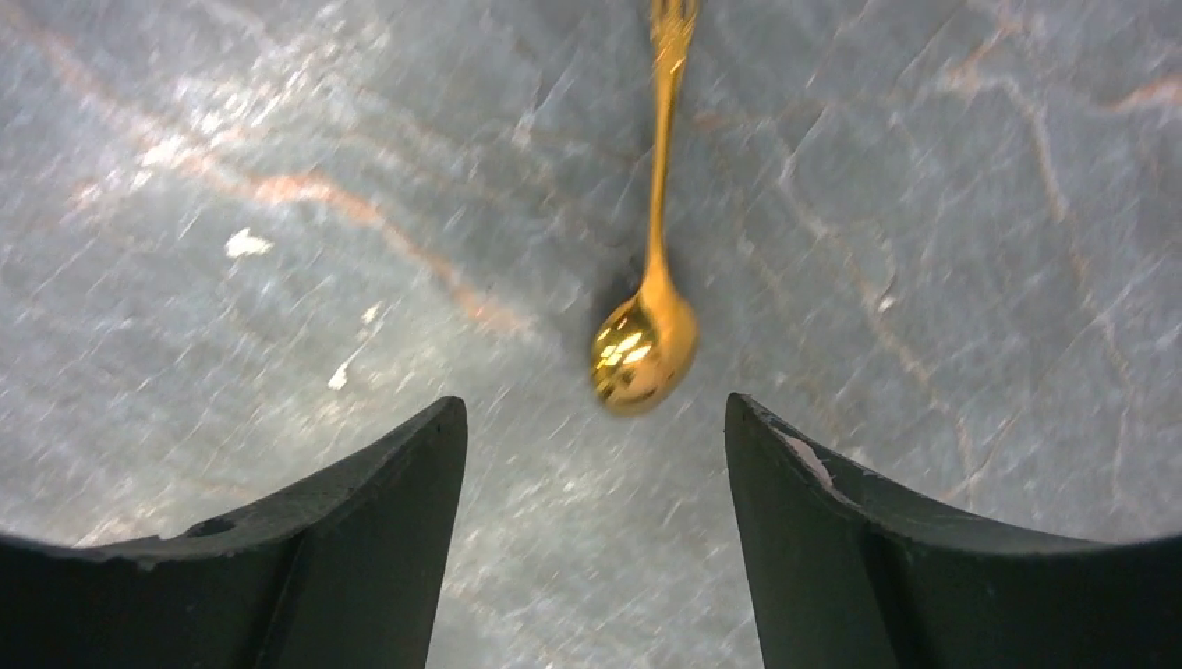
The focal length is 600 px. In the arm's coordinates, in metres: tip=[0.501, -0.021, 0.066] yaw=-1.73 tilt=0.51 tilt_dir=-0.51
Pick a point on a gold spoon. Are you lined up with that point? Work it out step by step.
Gold spoon: pixel (646, 340)
Where the gripper would land: (563, 332)
Error right in the picture ~ 0.026 m
Error up in the picture ~ -0.002 m
Picture right, in the arm's axes = (cos(yaw), sin(yaw)) = (cos(-1.73), sin(-1.73)) = (-0.159, -0.987)
Picture up, in the arm's axes = (-sin(yaw), cos(yaw)) = (0.987, -0.159)
Move = error right * picture right + error up * picture up = 0.026 * (-0.159, -0.987) + (-0.002) * (0.987, -0.159) = (-0.006, -0.025) m
Goal = tip + move = (0.501, -0.021) + (-0.006, -0.025) = (0.495, -0.046) m
Distance to move = sqrt((-0.006)**2 + (-0.025)**2) = 0.026 m
Lined up (within 0.02 m)? 0.026 >= 0.02, so no
